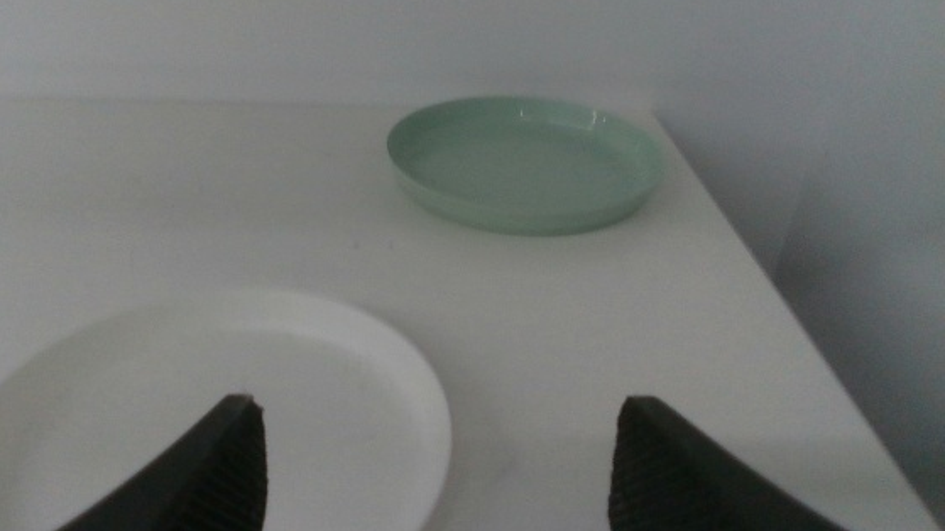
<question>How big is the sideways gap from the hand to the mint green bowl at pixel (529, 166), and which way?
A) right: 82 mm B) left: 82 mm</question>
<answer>A</answer>
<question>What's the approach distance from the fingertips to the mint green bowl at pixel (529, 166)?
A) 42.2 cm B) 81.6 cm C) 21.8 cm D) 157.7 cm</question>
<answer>A</answer>
